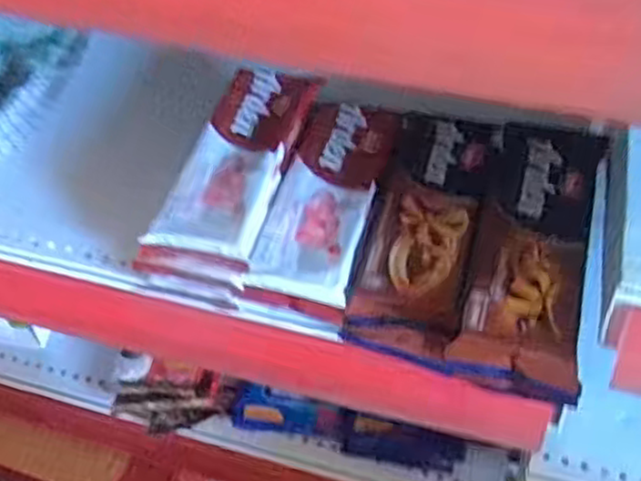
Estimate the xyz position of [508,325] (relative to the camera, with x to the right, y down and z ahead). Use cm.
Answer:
(9.4, 4.2, 36.1)

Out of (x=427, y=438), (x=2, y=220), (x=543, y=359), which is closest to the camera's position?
(x=543, y=359)

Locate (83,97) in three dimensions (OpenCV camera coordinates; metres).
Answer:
(-0.186, -0.112, 0.570)

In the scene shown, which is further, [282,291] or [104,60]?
[104,60]

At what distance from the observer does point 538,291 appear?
374mm

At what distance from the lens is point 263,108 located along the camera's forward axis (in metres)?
0.485

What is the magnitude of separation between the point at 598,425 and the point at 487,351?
18.2 centimetres

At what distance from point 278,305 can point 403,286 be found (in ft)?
0.237

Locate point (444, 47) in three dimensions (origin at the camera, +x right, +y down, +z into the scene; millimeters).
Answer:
(44, -69, 257)

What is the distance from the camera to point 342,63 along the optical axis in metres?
0.281

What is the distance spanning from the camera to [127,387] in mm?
604

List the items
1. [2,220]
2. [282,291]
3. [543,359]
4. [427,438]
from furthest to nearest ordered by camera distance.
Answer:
1. [427,438]
2. [2,220]
3. [282,291]
4. [543,359]

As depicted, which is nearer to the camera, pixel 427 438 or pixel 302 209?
pixel 302 209

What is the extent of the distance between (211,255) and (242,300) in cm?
3.2

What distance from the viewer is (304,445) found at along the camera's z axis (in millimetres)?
592

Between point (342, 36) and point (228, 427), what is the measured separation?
40.0 centimetres

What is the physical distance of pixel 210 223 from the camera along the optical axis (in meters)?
0.416

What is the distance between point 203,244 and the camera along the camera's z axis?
16.06 inches

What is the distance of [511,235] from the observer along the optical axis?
15.77 inches

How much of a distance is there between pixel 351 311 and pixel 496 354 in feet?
0.274

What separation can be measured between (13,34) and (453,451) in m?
0.504

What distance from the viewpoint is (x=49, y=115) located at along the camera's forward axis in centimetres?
55.1

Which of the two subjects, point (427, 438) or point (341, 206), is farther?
point (427, 438)
